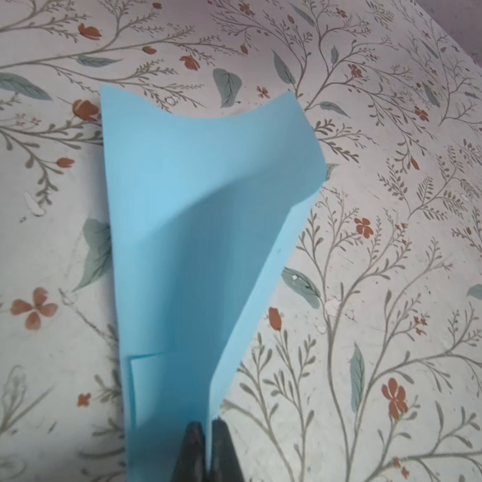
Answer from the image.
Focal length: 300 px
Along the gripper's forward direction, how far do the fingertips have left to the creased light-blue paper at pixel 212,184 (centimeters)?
7.8cm
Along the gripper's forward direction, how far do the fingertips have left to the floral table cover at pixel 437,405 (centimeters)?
3.9cm
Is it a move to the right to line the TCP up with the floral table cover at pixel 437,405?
yes
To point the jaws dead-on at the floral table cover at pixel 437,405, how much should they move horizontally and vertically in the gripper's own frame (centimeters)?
right: 11.1cm, then down: 3.3cm
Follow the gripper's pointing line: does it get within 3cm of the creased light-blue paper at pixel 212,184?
no
